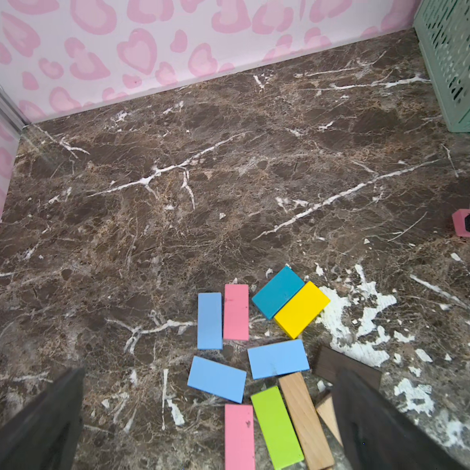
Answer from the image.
> Which one is less deep in the scene, the yellow block at column 311, row 300 or the green block at column 282, row 443?
green block
> Length of the blue block at column 214, row 377, in inches? Roughly is fine.
2
> How far do you reckon the blue block at column 214, row 377 is from the brown block at column 313, row 443, in inches? Roughly is fine.
4
> What distance separates the blue block at column 214, row 377 from the camera, in inches? Roughly is fine.
11
